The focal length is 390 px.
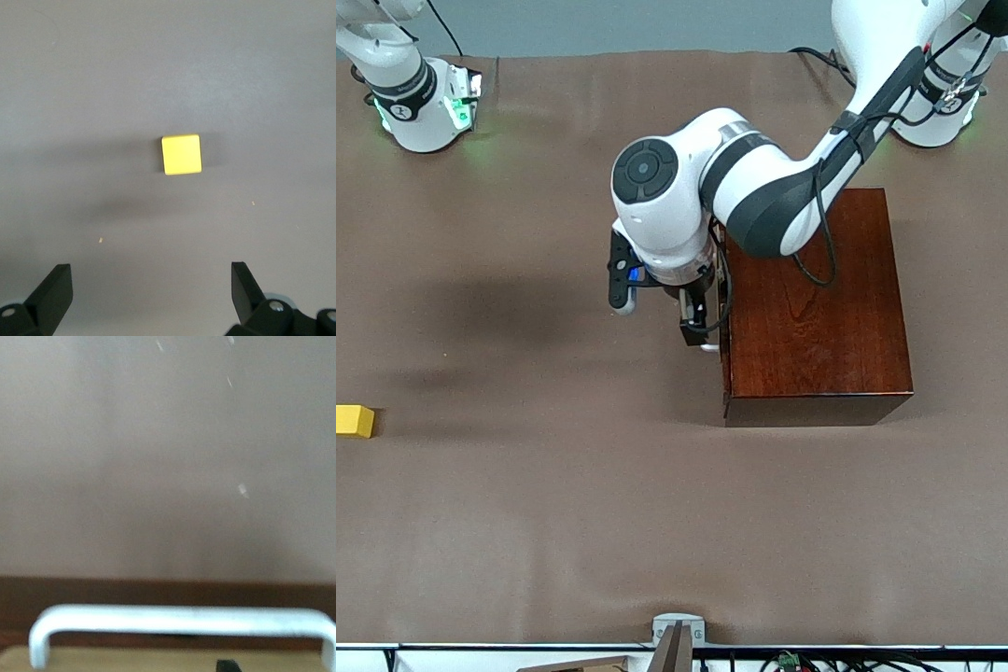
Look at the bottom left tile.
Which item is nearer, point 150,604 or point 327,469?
point 150,604

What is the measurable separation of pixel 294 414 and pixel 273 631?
0.628 ft

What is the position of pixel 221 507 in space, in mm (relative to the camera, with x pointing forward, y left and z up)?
(345, -46, -4)

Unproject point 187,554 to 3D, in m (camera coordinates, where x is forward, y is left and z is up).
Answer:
(0.353, -0.018, -0.047)

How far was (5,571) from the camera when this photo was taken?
1.131ft

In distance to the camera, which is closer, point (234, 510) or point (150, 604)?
point (150, 604)

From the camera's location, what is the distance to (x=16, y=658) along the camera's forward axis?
0.683ft

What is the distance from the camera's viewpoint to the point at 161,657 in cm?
21.8

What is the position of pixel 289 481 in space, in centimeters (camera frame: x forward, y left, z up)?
(34.4, -10.3, 1.8)

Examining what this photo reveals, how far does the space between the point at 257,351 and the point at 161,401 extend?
83 mm

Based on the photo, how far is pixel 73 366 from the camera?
1.012 ft

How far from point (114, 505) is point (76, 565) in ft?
0.22

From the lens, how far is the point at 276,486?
13.53 inches

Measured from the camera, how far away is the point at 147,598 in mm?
313

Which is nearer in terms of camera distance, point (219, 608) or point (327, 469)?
point (219, 608)

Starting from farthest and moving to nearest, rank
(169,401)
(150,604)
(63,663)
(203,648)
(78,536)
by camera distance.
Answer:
(78,536)
(169,401)
(150,604)
(203,648)
(63,663)

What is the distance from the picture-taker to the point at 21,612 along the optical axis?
0.915ft

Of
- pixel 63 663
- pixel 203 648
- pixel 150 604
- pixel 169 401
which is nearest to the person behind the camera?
pixel 63 663

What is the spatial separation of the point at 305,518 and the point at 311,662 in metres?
0.16

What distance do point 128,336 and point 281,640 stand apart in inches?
9.73

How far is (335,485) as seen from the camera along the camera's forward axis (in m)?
0.35

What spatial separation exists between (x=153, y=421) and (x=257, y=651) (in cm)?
19.3

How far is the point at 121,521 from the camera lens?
0.34 metres
